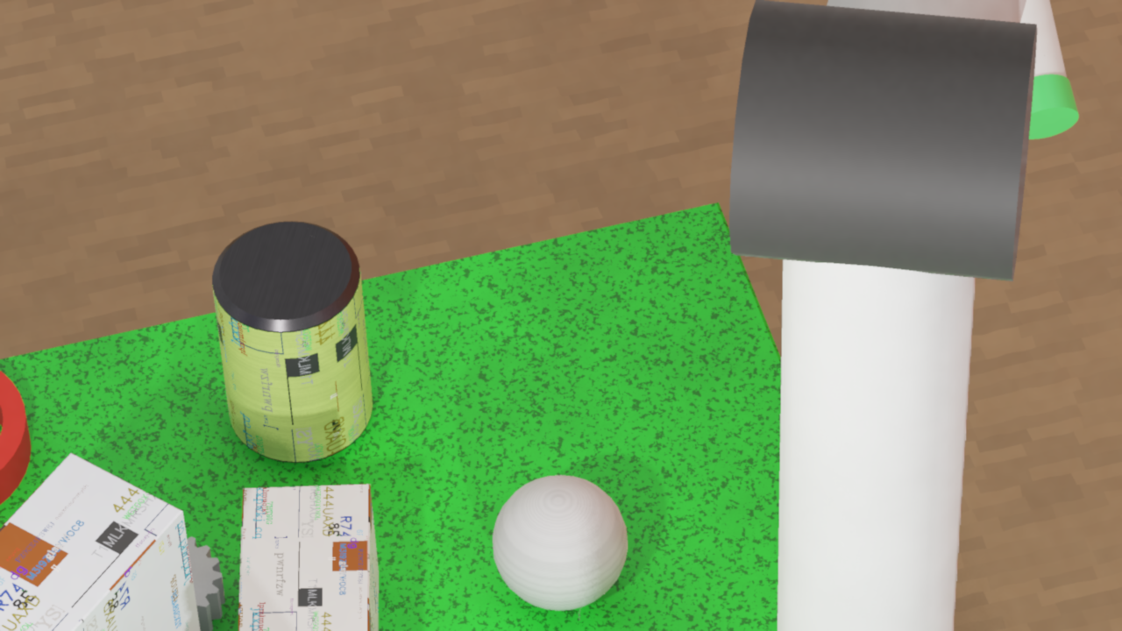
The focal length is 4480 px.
Which one's nearer, point <4, 343> or the can near <293, 341>?
Answer: can near <293, 341>
Which one's nearer, point <179, 588> or point <949, 44>?
Answer: point <949, 44>
Which one's nearer, point <756, 137> or the ball near <559, 542>?
Answer: point <756, 137>
Is the separation between point <334, 264> and the camera under 6ft? True or false?
Answer: False.
the camera and point <243, 252> more than 11ft apart? True or false?
Answer: False.
How far is point <80, 526> from where the picture was taken in feet? Digits only.
Answer: 6.7
Judging from the image, how far is point <756, 137> from the can near <293, 341> in feet? Digits only.
Answer: 2.3
